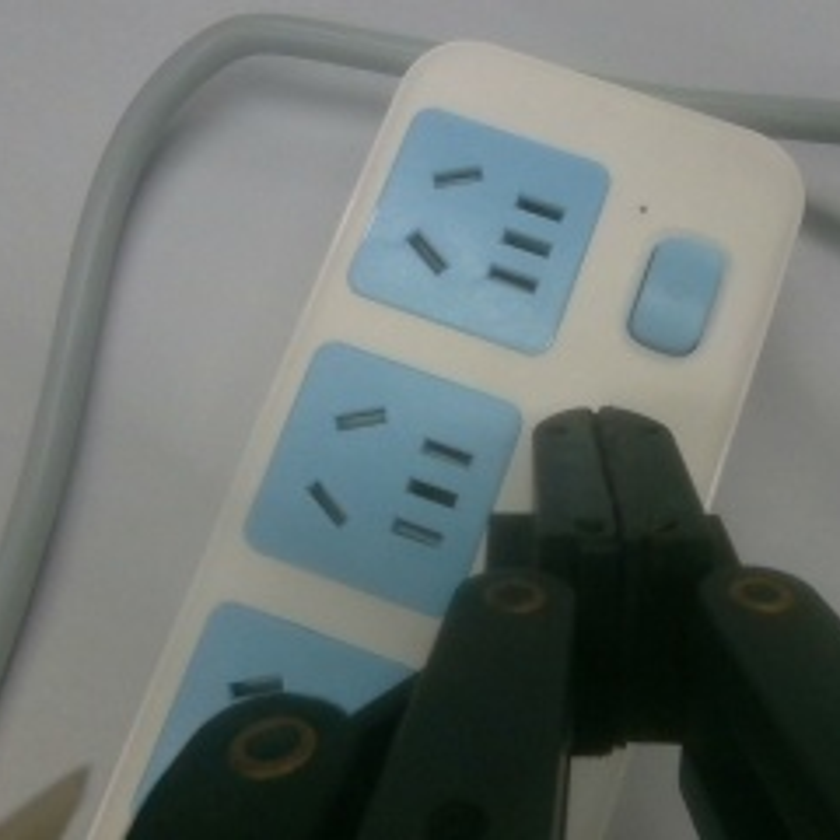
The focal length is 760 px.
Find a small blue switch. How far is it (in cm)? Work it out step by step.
Pixel: (680, 281)
Edge pixels: (658, 351), (696, 238)
Size in pixels = √((696 − 658)² + (351 − 238)²) = 119 px
Physical size ≈ 1.9 cm
Depth = focal length × physical size / size in pixels = 760 × 1.9 / 119 = 12.1 cm
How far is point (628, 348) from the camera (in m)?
0.120
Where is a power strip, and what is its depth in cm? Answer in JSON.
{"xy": [551, 278], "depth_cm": 12.1}
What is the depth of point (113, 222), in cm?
15.1
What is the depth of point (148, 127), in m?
0.155
